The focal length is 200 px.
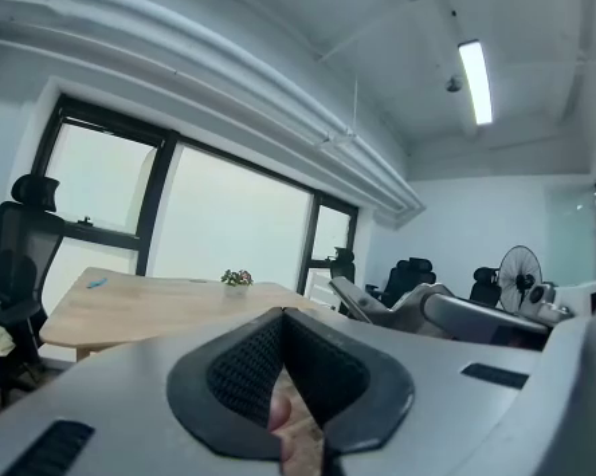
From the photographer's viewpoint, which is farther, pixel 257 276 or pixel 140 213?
pixel 257 276

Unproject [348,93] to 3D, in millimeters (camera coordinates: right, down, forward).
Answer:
(653, -1738, 2073)

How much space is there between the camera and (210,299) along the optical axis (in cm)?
102.2

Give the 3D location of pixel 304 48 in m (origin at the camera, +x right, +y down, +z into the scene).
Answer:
(0.109, -1.910, 1.544)

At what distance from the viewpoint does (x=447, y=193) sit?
2.88 metres

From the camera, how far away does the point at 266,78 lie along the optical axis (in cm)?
90.4

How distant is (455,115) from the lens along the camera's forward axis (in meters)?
2.33

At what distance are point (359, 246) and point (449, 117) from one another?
243.8 centimetres

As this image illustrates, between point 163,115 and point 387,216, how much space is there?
324.7 centimetres

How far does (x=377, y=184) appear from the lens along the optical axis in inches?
96.33

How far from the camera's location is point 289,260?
231.4cm

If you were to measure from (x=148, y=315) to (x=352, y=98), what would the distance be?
110.95 inches

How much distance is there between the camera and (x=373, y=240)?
2924mm

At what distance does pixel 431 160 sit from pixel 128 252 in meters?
4.32

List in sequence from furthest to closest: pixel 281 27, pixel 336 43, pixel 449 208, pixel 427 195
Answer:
pixel 427 195 → pixel 449 208 → pixel 336 43 → pixel 281 27

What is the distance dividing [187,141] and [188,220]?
2.152 feet

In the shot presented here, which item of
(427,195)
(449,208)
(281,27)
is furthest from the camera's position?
(427,195)

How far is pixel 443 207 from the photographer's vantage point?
2915mm

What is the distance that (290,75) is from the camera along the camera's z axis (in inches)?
58.05

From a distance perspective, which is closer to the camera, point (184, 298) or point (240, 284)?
point (184, 298)

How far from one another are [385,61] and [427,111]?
3.804 ft

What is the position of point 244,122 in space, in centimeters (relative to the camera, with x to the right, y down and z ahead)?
(-40.3, -89.6, 137.7)

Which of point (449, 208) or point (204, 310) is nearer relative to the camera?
point (204, 310)
